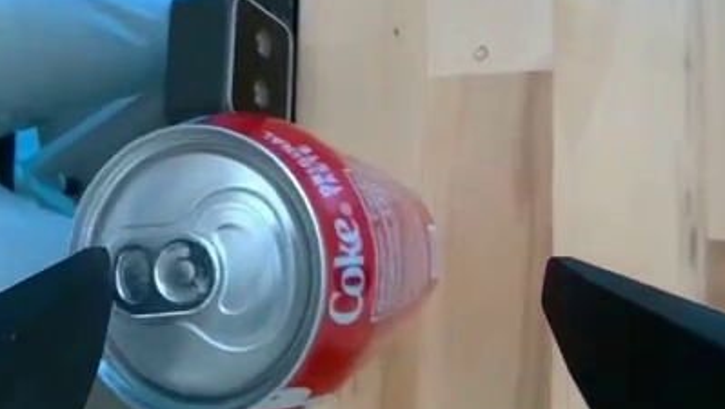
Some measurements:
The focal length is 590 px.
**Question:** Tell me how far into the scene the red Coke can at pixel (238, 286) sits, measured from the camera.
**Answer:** 4.1 inches

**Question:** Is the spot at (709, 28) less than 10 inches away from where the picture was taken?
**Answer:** Yes

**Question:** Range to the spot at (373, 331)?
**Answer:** 4.7 inches

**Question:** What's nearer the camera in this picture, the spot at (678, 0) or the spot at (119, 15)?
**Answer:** The spot at (678, 0)

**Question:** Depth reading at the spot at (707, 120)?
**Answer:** 7.9 inches

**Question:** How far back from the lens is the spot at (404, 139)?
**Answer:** 8.8 inches

